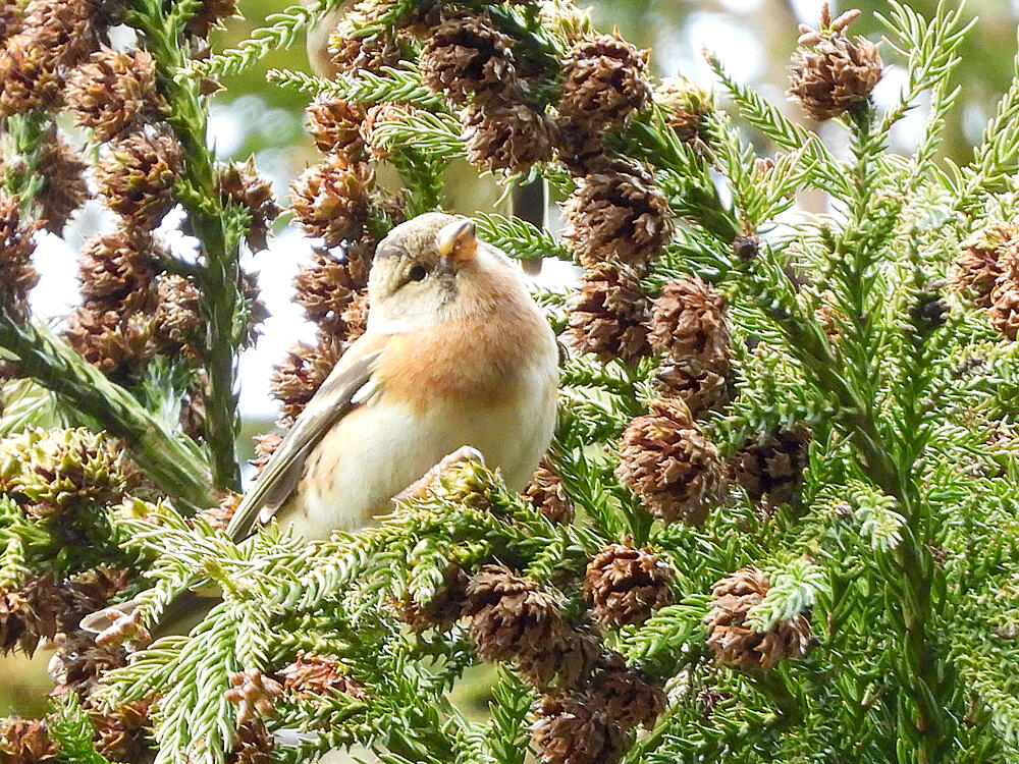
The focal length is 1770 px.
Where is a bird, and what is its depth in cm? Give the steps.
Location: (408, 395)
Edges: (94, 632), (522, 277)
Size in the image = √((522 − 94)² + (632 − 277)²) = 556 px
Actual size ≈ 14.9 cm
Depth = focal length × actual size ÷ size in the image = 1770 × 14.9 ÷ 556 = 47.4 cm
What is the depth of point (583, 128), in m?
0.352
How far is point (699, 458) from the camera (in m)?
0.333
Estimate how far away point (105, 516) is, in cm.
39.9
